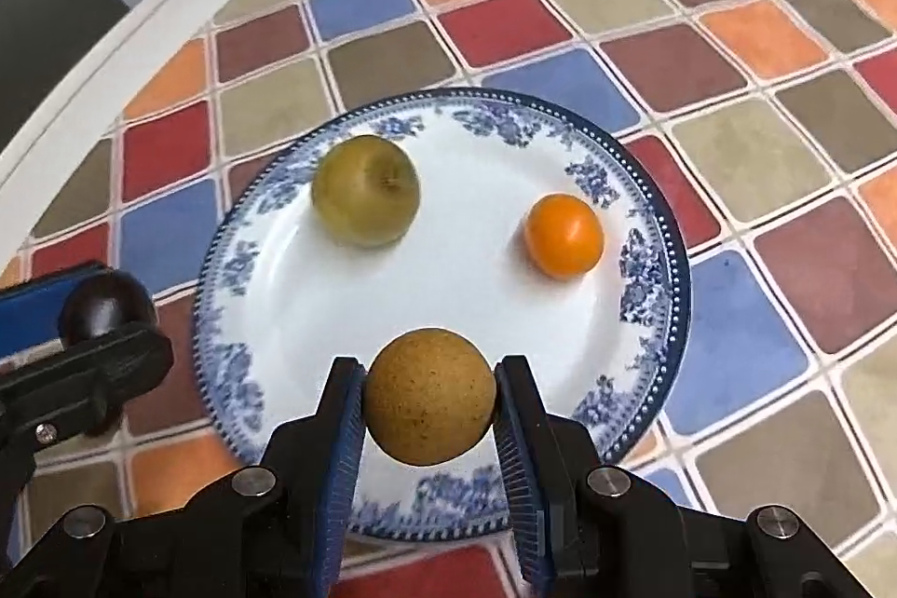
1. narrower than 22 mm, the green pear? Answer in JSON.
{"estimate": false}
2. Planning a pinch grasp on the small orange: how wide is it? (Unit: mm) Answer in JSON.
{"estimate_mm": 33}
3. Quick one: is the round brown fruit under 10 mm wide? Answer in JSON.
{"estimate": false}
4. How far does the green pear near (367, 189) sit from the round brown fruit near (429, 396)? (Unit: mm) Answer in JSON.
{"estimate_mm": 144}
5. I'd like the distance from the camera to the plum. (Unit: mm) Answer in JSON.
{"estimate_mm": 129}
